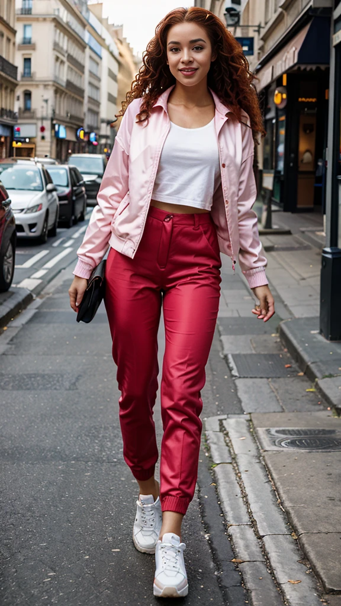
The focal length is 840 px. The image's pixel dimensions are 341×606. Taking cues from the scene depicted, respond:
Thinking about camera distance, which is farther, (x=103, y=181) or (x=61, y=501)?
(x=61, y=501)

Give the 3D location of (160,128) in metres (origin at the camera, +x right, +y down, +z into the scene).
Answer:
(-0.04, -0.64, 3.11)

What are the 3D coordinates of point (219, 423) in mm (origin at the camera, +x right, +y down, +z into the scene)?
(313, 763, 5348)

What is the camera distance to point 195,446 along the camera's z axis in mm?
3045

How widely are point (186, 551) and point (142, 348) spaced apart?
884mm

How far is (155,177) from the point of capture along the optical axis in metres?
3.12

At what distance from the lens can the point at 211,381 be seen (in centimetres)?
654

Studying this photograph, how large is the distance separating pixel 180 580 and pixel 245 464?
5.24 feet

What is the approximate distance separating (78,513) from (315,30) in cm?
1187

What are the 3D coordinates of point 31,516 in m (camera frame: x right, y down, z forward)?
(-0.62, 0.95, 3.74)

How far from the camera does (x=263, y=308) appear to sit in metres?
3.34

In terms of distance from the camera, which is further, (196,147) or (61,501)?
(61,501)

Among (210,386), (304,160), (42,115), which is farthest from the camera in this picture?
(42,115)

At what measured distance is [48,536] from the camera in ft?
11.6

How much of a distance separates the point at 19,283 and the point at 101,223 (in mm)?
8807

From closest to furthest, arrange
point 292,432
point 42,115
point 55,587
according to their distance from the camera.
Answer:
point 55,587 → point 292,432 → point 42,115

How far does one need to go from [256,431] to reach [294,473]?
2.77ft

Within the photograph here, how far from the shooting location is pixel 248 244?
130 inches

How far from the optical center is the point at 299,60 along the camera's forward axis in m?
14.0

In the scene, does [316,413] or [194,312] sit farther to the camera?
[316,413]

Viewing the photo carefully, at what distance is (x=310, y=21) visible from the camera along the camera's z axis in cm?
1433

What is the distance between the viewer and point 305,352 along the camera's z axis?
6770mm

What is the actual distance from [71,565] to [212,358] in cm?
421
